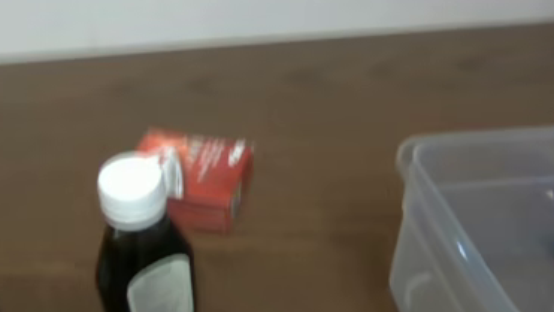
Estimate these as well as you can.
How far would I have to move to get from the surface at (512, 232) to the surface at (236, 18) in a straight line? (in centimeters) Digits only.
38.8
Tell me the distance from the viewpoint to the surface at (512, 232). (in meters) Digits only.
0.315
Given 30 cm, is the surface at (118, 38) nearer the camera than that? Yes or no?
No
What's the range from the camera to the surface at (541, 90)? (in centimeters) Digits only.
53.0
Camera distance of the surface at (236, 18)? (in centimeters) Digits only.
57.8
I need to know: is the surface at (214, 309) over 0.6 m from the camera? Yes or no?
No
